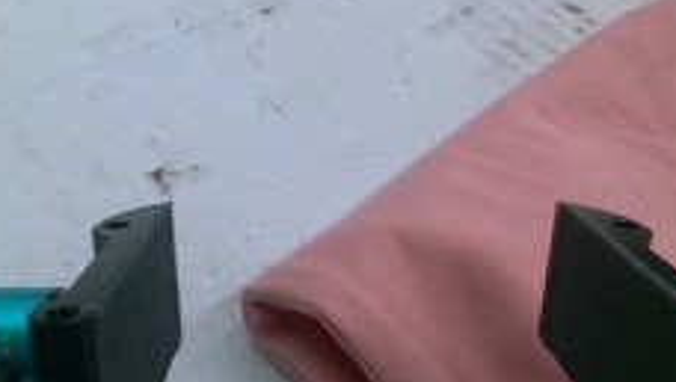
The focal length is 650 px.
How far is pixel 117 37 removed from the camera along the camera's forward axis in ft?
0.586

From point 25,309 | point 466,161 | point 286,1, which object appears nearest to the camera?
point 25,309

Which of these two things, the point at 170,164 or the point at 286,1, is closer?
the point at 170,164

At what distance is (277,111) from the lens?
0.179m

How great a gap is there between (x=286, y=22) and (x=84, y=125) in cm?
7.5

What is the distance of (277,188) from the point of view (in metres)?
0.162

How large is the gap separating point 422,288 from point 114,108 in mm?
92

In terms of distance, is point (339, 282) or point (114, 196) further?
point (114, 196)

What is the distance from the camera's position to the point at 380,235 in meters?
0.134

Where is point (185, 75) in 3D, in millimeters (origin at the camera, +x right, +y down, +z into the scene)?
(-42, -31, 177)

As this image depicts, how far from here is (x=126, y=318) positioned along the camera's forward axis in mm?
77

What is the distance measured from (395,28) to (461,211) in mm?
88

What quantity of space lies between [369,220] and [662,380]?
7.3 centimetres

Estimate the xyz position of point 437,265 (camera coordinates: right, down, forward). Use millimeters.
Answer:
(20, 15, 131)

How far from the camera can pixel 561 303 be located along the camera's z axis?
0.356 ft

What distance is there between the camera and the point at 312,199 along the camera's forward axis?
6.43 inches

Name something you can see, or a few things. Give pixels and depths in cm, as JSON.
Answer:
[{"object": "pink cloth", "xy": [594, 185], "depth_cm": 18.2}]

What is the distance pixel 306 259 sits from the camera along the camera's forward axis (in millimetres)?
122
